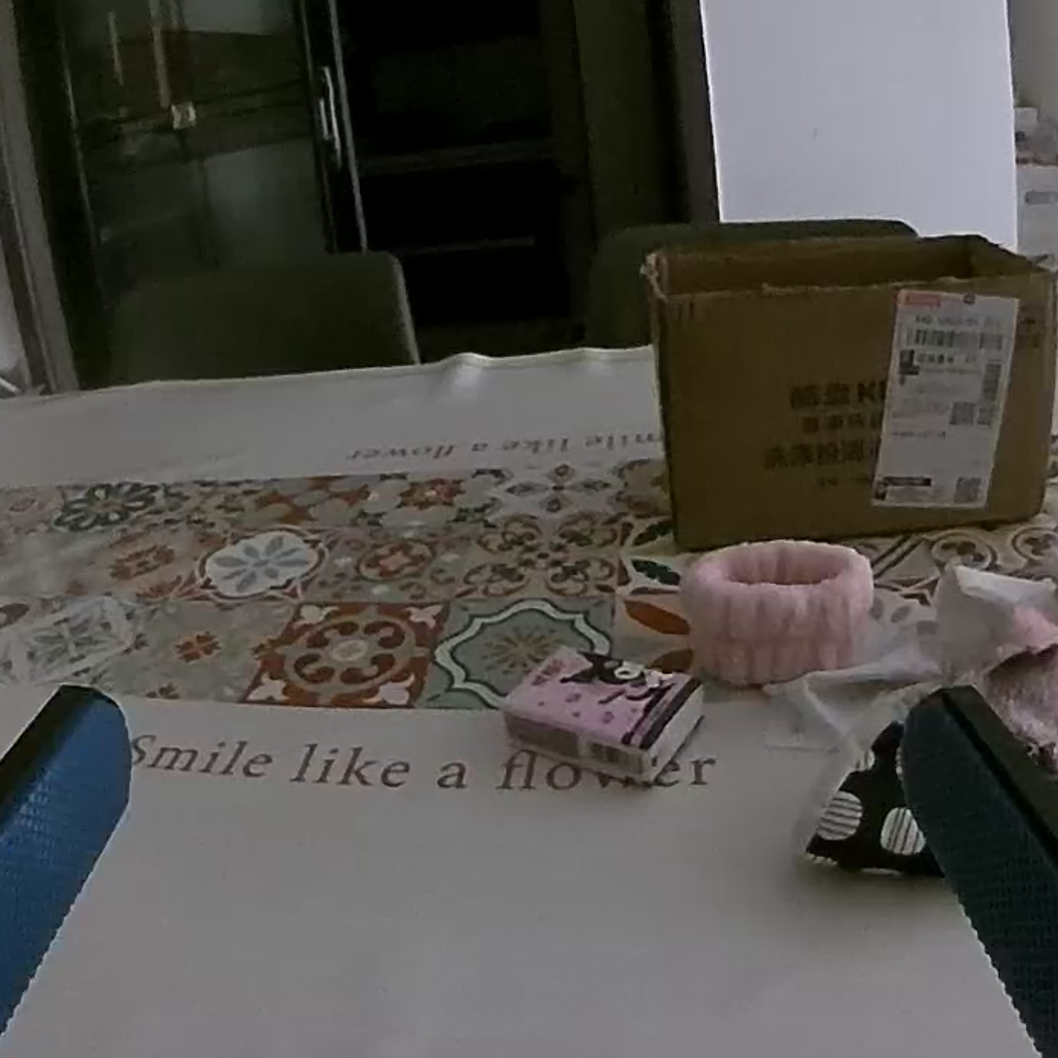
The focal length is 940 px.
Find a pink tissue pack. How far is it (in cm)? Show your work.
Location: (589, 708)
Edge pixels: (510, 692), (690, 734)
Size in pixels = sqrt((690 - 510)^2 + (734 - 692)^2) = 185 px
Physical size: about 7.8 cm
Distance from the camera = focal length * physical size / size in pixels = 940 * 7.8 / 185 = 39.6 cm
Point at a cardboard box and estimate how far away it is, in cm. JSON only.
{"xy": [843, 384], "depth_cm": 48.9}
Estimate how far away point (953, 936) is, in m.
0.26
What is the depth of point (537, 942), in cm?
28.9
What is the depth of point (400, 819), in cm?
35.8
